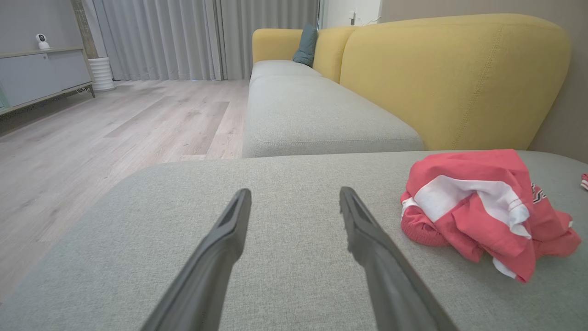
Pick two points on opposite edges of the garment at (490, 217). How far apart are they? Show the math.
Actual span ≈ 12.1 cm
Endpoints: (474, 261), (516, 152)
Span in pixels = √((516 - 474)² + (261 - 152)²) = 117 px
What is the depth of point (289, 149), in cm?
62.3
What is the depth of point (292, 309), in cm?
19.9
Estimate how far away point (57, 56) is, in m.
1.869
